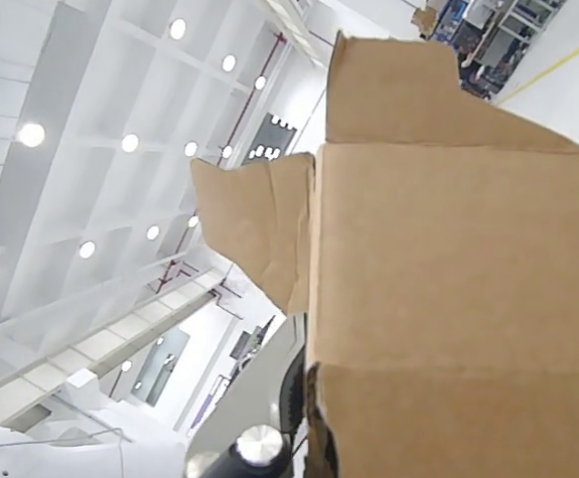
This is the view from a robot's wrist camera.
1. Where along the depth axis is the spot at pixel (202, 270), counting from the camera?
7.22 m
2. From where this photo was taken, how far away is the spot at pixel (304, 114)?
7.05 m
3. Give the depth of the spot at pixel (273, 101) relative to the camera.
7.21 m
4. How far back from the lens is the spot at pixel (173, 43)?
5.68 m
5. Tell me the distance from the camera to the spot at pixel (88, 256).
6.23 m
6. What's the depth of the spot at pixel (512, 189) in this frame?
0.11 m
